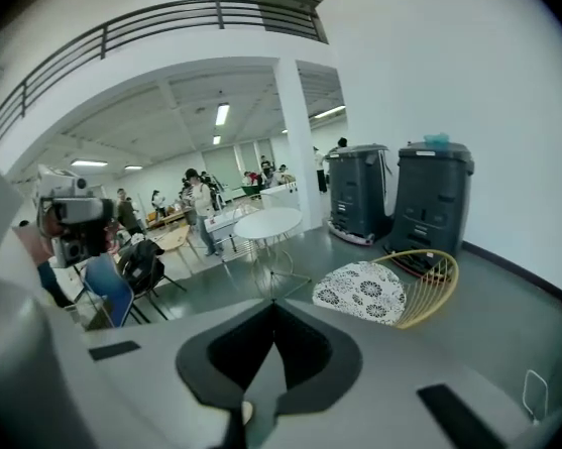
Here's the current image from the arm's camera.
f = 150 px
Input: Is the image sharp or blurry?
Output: Blurry
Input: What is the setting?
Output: It is a large indoor room with white walls, a grey floor and an upper railing.
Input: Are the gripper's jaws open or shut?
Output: Slightly open
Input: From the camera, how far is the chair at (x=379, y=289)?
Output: 0.59 m
